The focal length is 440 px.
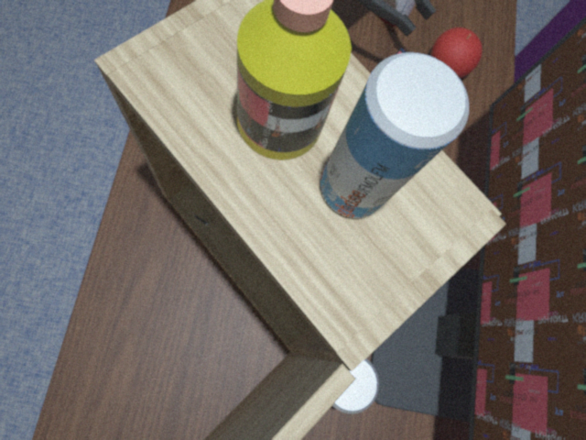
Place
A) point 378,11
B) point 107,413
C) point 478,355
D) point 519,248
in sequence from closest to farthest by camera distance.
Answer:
1. point 519,248
2. point 478,355
3. point 107,413
4. point 378,11

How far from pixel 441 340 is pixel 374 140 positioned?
0.485m

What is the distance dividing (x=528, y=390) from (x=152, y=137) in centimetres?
44.7

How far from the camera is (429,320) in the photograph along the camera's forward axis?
65.0cm

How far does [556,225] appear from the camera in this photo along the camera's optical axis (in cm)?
41.8

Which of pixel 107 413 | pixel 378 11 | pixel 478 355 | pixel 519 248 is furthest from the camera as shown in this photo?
pixel 378 11

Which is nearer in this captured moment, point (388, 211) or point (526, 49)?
point (388, 211)

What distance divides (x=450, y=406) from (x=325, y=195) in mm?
453

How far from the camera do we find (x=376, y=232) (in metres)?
0.335

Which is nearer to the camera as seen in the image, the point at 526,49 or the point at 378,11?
the point at 378,11

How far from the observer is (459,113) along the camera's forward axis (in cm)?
21.4

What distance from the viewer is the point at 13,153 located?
1.291 metres

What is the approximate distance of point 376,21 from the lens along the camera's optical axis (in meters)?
0.793

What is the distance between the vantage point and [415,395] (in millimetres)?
619

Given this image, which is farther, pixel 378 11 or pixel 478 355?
pixel 378 11

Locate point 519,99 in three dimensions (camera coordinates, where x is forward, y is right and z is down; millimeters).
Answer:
(533, 275, -146)

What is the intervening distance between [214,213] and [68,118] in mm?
945

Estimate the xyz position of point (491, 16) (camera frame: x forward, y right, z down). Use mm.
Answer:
(827, 373, -382)

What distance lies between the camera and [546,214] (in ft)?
1.432

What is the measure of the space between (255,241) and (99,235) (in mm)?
402

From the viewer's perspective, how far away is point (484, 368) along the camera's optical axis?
1.592 feet

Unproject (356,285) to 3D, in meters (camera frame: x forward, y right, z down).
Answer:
(0.322, 0.047, 0.048)

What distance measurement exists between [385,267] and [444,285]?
380 millimetres
